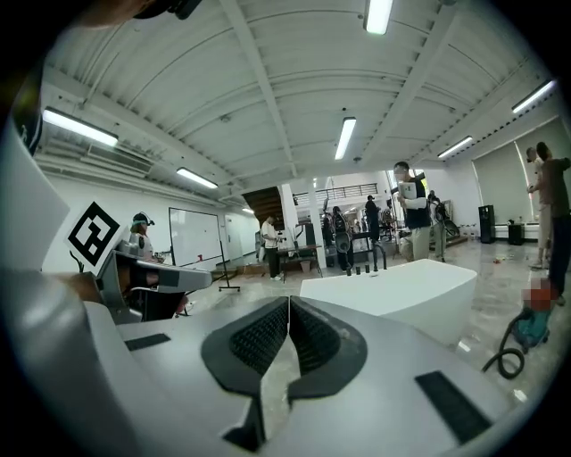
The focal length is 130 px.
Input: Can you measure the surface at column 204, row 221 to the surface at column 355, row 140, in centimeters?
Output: Somewhere around 378.1 cm.
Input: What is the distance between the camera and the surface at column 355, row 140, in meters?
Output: Looks like 2.594 m.
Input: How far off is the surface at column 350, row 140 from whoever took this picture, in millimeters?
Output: That's 2612 mm.
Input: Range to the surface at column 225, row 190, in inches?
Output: The camera is 173.0 in from the surface at column 225, row 190.
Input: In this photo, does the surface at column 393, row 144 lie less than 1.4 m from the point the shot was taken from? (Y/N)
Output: N
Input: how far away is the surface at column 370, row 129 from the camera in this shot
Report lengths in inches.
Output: Approximately 86.4 in.
